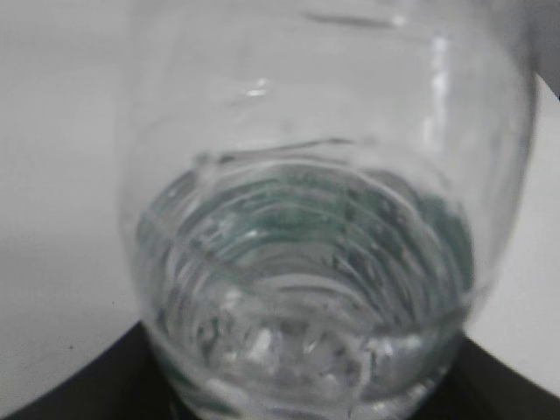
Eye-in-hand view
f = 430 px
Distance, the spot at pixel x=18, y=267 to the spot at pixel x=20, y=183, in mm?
Taking depth into account, the spot at pixel x=18, y=267 and the spot at pixel x=20, y=183 are 52 millimeters apart.
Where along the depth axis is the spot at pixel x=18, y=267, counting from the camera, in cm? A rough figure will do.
The depth of the spot at pixel x=18, y=267 is 17 centimeters.
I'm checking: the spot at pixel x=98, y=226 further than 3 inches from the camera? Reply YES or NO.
YES
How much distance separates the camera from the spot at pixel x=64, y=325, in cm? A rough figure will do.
The distance from the camera to the spot at pixel x=64, y=325 is 15 centimeters.
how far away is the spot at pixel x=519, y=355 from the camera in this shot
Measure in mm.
Measured from the camera, the spot at pixel x=519, y=355 is 158 millimeters away.
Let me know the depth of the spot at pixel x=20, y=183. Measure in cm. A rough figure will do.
The distance from the camera to the spot at pixel x=20, y=183 is 20 centimeters.
